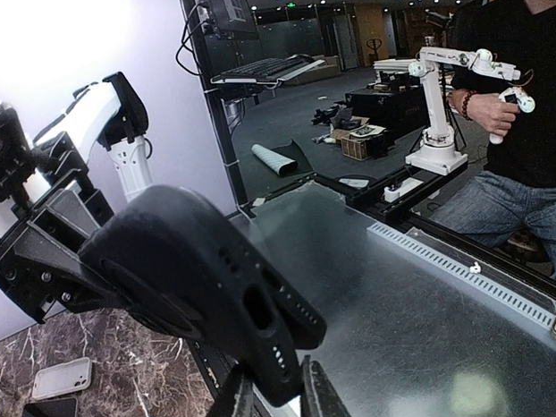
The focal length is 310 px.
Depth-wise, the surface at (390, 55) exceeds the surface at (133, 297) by 5.57 m.
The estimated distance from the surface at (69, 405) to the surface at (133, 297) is 0.50 m.
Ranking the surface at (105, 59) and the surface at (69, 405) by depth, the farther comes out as the surface at (105, 59).
